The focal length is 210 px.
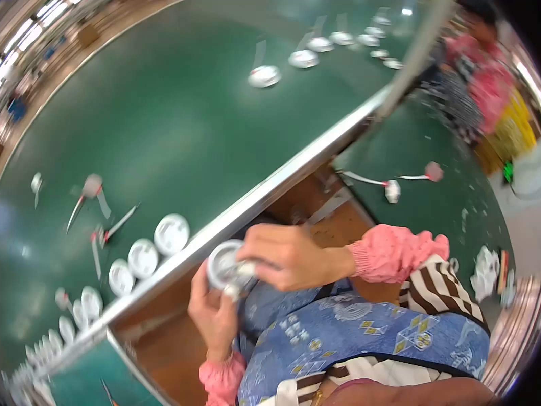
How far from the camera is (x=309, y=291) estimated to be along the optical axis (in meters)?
0.415

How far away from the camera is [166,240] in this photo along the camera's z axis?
15.17 inches

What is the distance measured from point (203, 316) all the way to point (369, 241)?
0.275 metres

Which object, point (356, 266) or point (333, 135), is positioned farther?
point (333, 135)

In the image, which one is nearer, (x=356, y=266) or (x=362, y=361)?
(x=362, y=361)

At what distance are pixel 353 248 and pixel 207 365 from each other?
1.021 feet

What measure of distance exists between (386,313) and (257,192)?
0.315 metres

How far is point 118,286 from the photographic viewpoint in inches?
13.71

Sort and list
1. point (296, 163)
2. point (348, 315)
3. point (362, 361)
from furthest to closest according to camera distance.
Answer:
point (296, 163) → point (348, 315) → point (362, 361)

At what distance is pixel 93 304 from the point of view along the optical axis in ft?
1.071

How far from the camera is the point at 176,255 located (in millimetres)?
373

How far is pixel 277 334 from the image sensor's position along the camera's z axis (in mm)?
314

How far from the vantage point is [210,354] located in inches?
10.04

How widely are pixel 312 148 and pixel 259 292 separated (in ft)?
1.136

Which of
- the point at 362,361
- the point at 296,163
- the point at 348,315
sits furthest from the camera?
the point at 296,163

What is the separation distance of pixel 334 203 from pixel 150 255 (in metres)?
0.553

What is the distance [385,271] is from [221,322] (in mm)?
253

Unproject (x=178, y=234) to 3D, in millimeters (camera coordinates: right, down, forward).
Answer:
(-179, 62, 374)

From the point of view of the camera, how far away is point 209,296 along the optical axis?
0.990 ft

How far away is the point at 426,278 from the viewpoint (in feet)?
0.754

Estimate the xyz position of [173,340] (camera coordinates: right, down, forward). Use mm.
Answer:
(-703, 1037, 1186)

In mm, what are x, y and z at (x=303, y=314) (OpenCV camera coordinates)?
(60, 190, 319)
